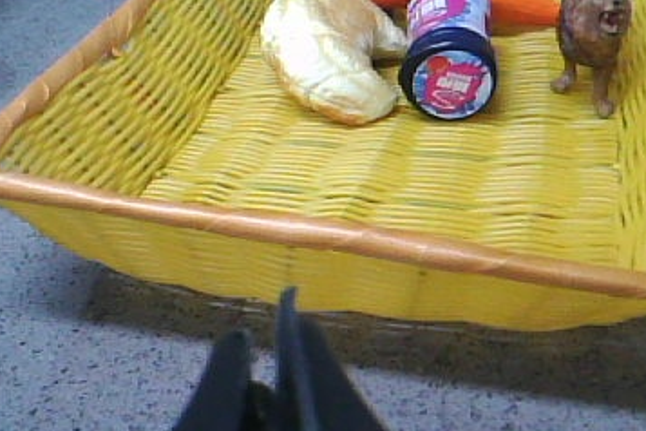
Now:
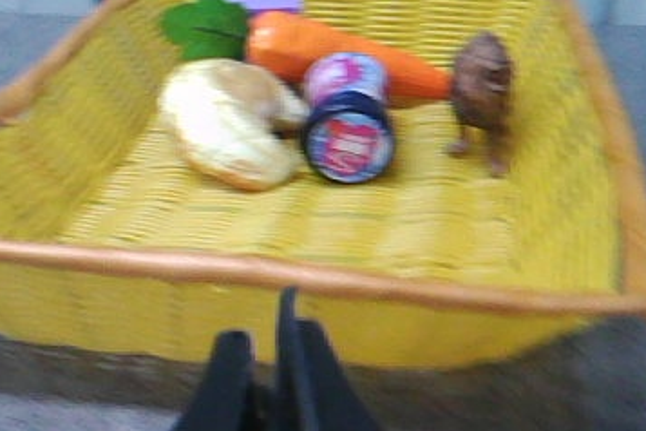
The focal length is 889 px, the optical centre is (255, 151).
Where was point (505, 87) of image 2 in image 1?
[618, 28]
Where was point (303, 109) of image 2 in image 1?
[401, 38]
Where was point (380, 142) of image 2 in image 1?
[482, 79]
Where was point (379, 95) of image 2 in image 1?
[482, 28]
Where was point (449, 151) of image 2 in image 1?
[554, 86]
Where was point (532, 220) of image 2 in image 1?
[640, 171]
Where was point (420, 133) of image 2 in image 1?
[523, 64]
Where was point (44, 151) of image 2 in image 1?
[150, 83]
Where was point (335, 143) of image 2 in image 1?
[436, 80]
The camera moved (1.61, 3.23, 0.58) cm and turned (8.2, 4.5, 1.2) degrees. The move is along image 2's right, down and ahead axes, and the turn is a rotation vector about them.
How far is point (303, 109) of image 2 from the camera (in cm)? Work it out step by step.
Match in image 1: (401, 38)
Lens distortion: small
With the camera's turn undone = (401, 38) rotated by (-8.2, -4.5, -1.2) degrees = (328, 164)
Disparity in y = 164 - 109 = 55 px
Pixels from centre = 164 - 151 = 13 px
Depth = (focal length * move down - pixels from centre * move ahead) / disparity = (889 * 3.23 - 13 * 0.58) / 55 = (2871.47 - 7.54) / 55 = 2863.93 / 55 = 52.1 cm
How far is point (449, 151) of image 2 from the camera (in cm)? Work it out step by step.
Match in image 1: (554, 86)
Lens distortion: small
With the camera's turn undone = (554, 86) rotated by (-8.2, -4.5, -1.2) degrees = (478, 208)
Disparity in y = 208 - 151 = 57 px
Pixels from centre = 208 - 151 = 57 px
Depth = (focal length * move down - pixels from centre * move ahead) / disparity = (889 * 3.23 - 57 * 0.58) / 57 = (2871.47 - 33.06) / 57 = 2838.41 / 57 = 49.8 cm
